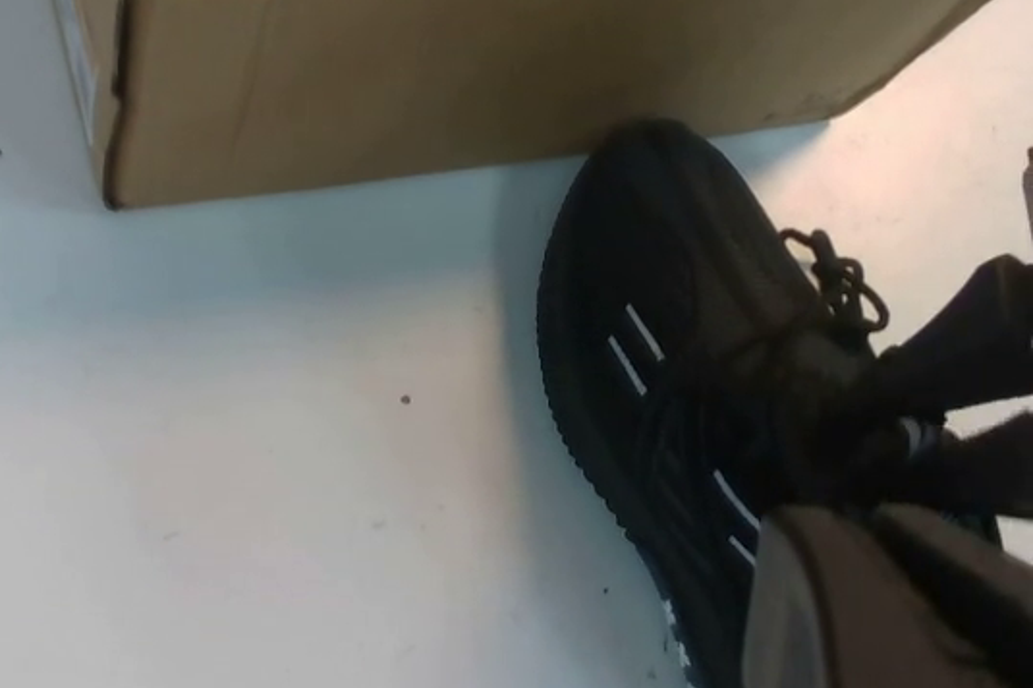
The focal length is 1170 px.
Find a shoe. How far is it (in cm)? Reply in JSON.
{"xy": [705, 362], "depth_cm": 38.3}
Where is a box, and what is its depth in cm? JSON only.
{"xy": [280, 28], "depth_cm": 31.4}
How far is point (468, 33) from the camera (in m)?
0.345
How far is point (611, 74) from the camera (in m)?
0.400
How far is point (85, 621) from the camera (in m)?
0.353
